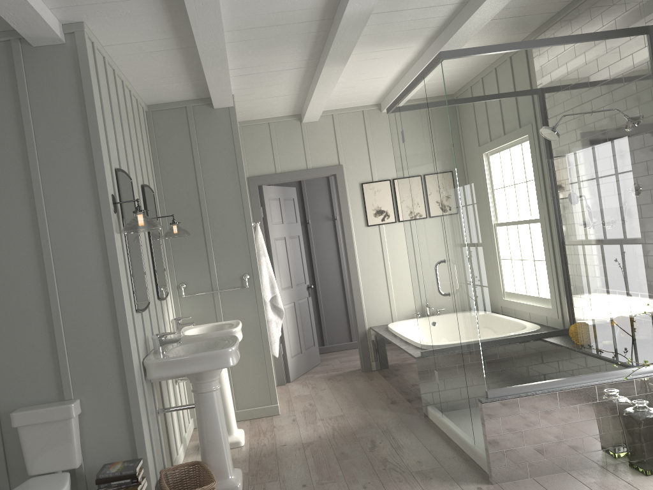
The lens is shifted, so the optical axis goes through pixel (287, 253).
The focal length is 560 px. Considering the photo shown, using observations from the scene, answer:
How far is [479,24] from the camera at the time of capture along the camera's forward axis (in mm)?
3667

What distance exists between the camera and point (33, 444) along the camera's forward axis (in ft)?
9.59

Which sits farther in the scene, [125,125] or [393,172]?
[393,172]

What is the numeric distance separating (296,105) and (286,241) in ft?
4.96

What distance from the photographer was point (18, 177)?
302cm

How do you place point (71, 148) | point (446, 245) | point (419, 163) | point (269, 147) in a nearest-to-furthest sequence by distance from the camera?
1. point (71, 148)
2. point (446, 245)
3. point (419, 163)
4. point (269, 147)

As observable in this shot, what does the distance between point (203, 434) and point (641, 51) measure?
3343 mm

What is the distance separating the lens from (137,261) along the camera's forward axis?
3486mm

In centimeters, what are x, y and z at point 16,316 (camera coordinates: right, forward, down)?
(-145, 302, 33)

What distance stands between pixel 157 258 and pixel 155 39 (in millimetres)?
1560

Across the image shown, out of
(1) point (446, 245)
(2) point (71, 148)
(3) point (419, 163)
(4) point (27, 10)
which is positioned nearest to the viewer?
(4) point (27, 10)

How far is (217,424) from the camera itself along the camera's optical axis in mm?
3439

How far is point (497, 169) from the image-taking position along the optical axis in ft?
10.1

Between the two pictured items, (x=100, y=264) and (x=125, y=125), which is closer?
(x=100, y=264)

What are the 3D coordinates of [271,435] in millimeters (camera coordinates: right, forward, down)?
(-123, 4367, 1407)

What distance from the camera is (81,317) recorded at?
3045 millimetres

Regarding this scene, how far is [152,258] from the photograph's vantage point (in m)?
4.10

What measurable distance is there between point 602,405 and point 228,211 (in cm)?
308

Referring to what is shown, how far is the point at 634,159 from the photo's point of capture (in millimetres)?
3128

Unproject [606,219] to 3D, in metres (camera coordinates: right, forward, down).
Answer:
(1.77, 3.12, -0.19)

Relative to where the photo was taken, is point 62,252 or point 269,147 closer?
point 62,252

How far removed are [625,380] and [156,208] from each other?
338 centimetres

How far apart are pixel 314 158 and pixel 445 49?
208cm
